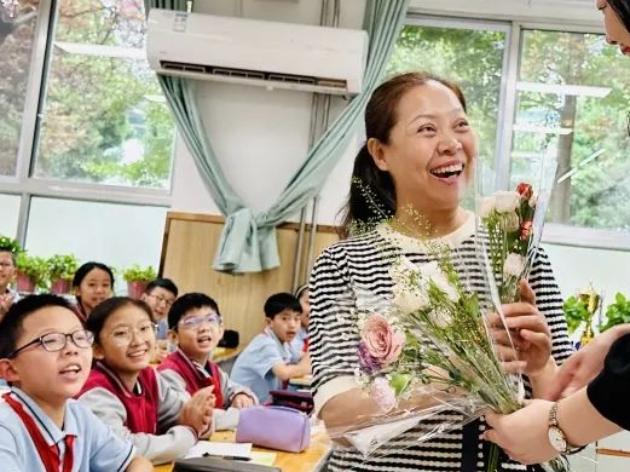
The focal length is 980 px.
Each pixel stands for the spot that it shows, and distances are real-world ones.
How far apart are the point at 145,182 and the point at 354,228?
643 centimetres

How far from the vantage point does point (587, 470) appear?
320cm

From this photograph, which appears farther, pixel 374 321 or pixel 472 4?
pixel 472 4

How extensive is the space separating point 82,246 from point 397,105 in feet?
21.9

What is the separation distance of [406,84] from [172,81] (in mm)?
6045

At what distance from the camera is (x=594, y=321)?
610 cm

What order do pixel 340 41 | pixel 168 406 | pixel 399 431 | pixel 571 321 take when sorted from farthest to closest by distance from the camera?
pixel 340 41 → pixel 571 321 → pixel 168 406 → pixel 399 431

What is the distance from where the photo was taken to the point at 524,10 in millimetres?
7397

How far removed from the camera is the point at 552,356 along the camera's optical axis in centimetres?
142

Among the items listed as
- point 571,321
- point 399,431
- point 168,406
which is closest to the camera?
point 399,431

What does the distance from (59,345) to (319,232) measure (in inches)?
195

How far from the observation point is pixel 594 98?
7338 mm

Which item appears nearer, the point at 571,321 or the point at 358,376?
the point at 358,376

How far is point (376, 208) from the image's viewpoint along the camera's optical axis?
158 cm

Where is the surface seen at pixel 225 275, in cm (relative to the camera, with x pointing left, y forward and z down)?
(66, 746, 29)

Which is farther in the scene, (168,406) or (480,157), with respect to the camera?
(168,406)

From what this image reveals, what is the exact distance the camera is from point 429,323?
1.29m

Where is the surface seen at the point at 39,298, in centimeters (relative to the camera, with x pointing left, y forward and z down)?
(72, 270, 16)

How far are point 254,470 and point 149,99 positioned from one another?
18.2 ft

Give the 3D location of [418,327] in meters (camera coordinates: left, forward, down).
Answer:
(-0.14, 1.31, 0.12)

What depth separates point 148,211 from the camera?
7.87m

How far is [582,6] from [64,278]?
14.4 ft

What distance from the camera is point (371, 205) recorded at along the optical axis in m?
1.59
